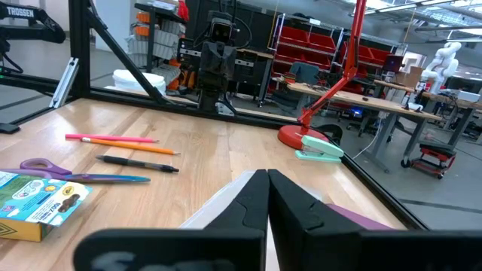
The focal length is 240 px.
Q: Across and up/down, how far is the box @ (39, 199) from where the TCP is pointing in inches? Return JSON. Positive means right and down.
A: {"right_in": -9.4, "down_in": 4.1}
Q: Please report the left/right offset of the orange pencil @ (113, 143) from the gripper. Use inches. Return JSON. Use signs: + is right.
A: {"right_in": -10.3}
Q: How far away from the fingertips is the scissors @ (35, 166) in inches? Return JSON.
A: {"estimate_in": 16.2}
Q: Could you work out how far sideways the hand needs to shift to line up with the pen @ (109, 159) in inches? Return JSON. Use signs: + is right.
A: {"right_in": -9.3}
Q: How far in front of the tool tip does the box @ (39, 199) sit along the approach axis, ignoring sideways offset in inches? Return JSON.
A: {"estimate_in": 5.2}
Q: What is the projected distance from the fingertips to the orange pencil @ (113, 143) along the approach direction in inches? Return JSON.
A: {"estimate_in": 13.4}
